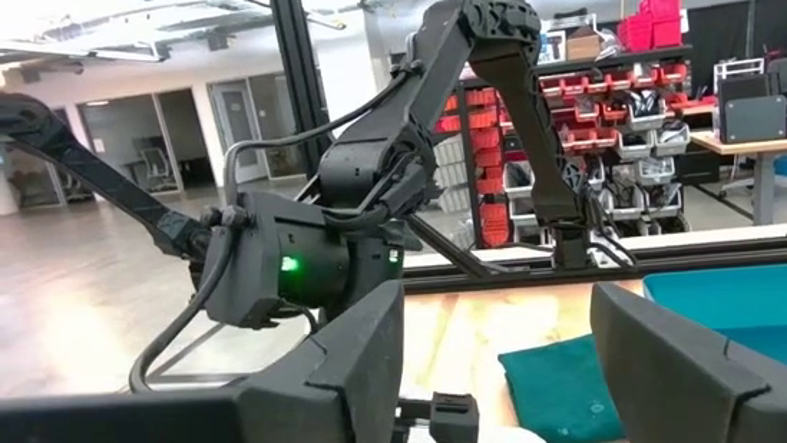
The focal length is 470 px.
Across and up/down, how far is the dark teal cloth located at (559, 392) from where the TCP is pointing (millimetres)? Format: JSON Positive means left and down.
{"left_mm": -77, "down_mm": 233}
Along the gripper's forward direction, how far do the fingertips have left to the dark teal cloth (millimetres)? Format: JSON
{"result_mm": 238}
